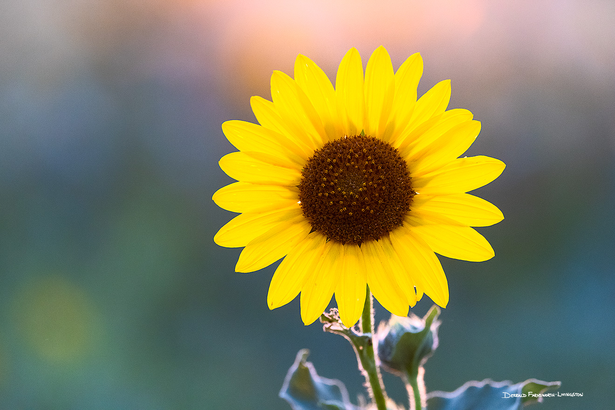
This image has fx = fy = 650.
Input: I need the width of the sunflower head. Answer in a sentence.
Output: I'd say 8.8 centimeters.
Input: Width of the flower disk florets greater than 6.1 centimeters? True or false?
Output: false
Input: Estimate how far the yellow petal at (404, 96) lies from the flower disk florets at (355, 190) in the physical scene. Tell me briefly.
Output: Around 3.2 centimeters.
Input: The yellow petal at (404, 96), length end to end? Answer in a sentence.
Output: I'd say 2.8 centimeters.
